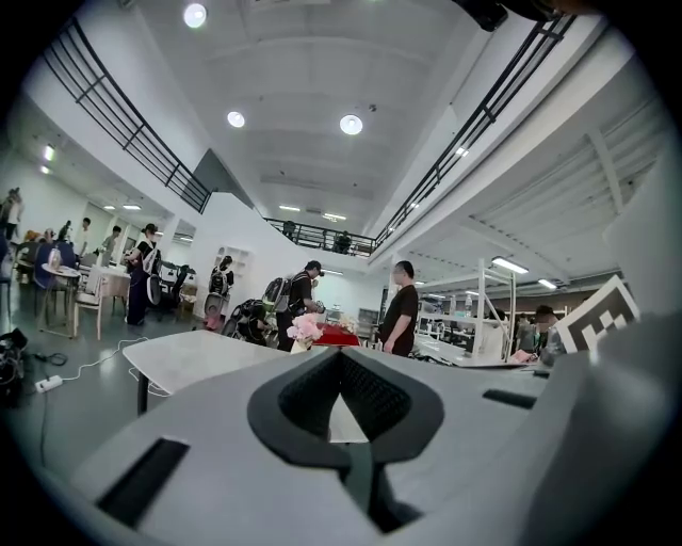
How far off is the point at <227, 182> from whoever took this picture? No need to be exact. roughly 489cm
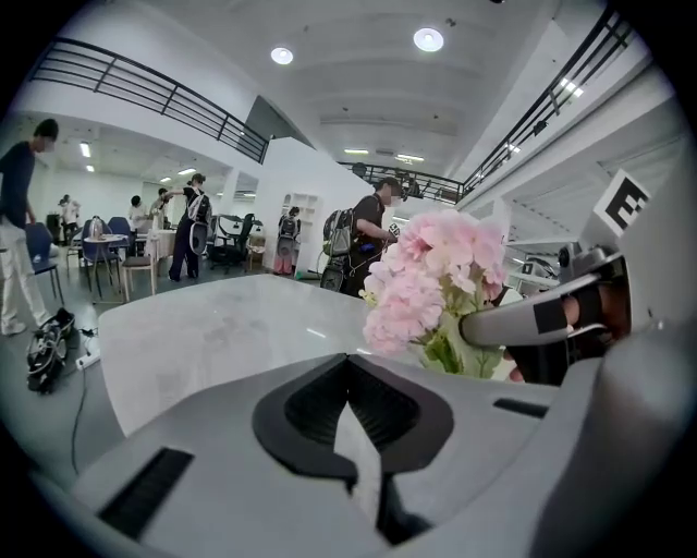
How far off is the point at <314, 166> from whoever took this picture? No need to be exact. roughly 347cm
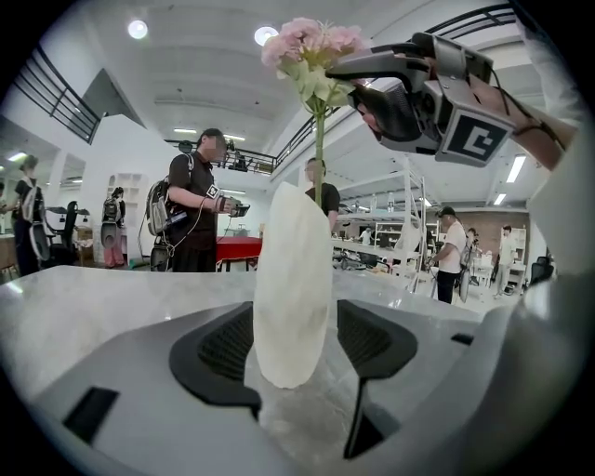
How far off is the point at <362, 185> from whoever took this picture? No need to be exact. roughly 165cm
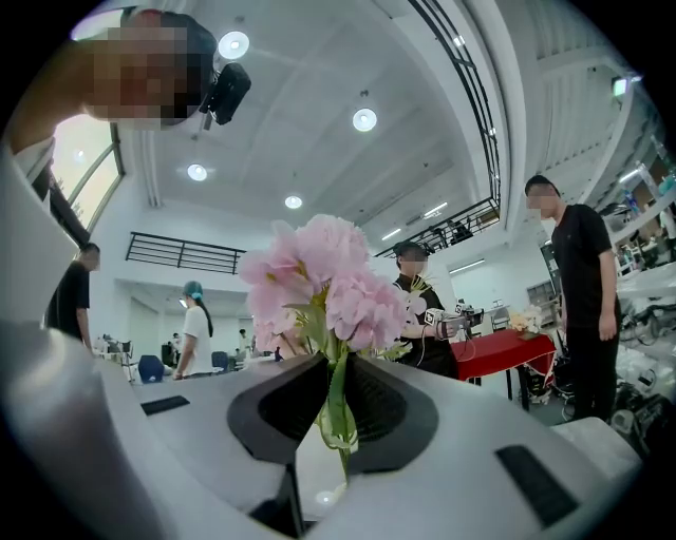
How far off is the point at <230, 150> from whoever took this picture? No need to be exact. roughly 326cm
